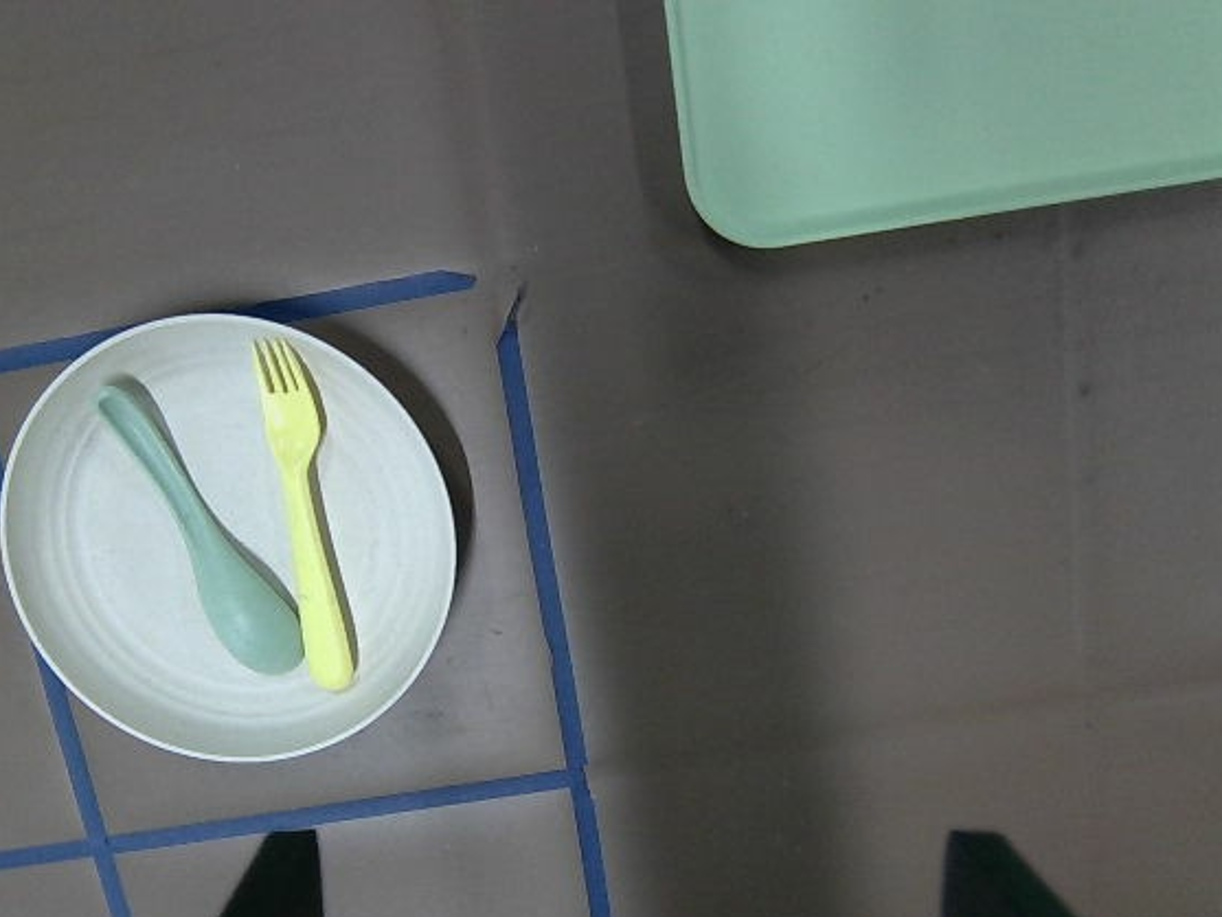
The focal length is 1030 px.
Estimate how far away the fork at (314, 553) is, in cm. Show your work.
Physical size ≈ 16.2 cm
Opposite edges: (279, 337), (337, 690)
Apparent size = sqrt((337 - 279)^2 + (690 - 337)^2) = 358 px
Distance = focal length * physical size / apparent size = 1030 * 16.2 / 358 = 46.6 cm
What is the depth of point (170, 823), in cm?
51.0
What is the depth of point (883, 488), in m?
0.464
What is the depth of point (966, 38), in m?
0.419
